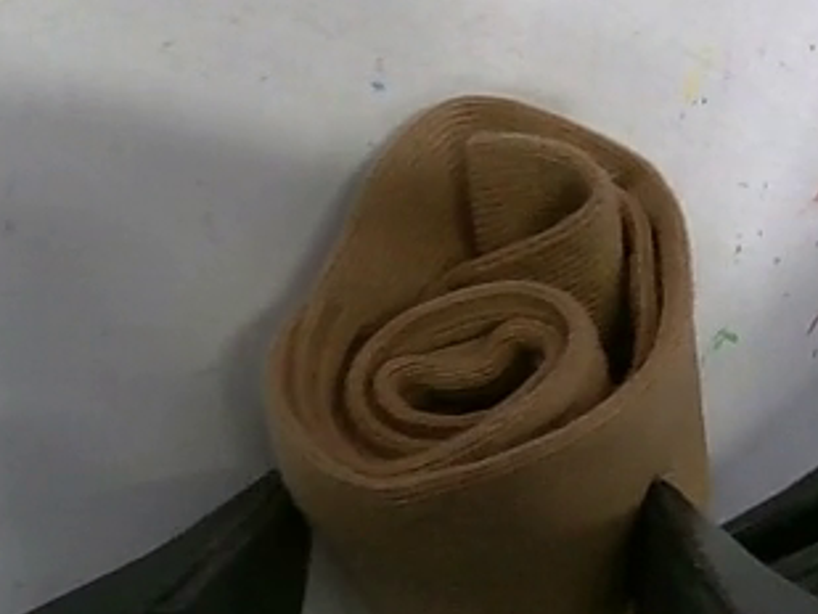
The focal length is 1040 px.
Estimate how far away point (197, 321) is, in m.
0.141
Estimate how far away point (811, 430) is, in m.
0.238
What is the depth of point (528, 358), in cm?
13.9
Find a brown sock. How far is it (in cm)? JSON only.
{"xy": [480, 379], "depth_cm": 13.8}
